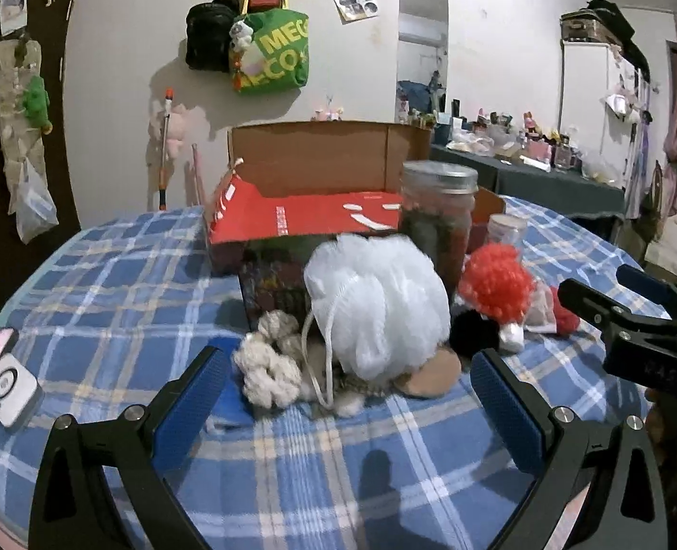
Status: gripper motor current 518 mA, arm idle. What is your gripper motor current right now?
My gripper motor current is 518 mA.
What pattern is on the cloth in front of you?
The cloth has a blue and white plaid pattern.
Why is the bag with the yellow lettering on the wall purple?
The bag with the yellow lettering isn't purple; it is green.
Which would the camera see as farther away: the surface at (138, 369) or the surface at (505, 231)?
The surface at (505, 231).
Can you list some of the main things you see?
An open box, a lidded jar, a white mesh puff, a red fluffy ball and a hanging green bag.
Which is nearer to the camera, would you say: the knot at (269, 372) or the surface at (443, 466)?
The surface at (443, 466).
Estimate how far from the lens the pouf at (374, 310) is.
15.1 cm.
From where this photo was taken, how far away is the surface at (246, 326)?
23.0 cm.
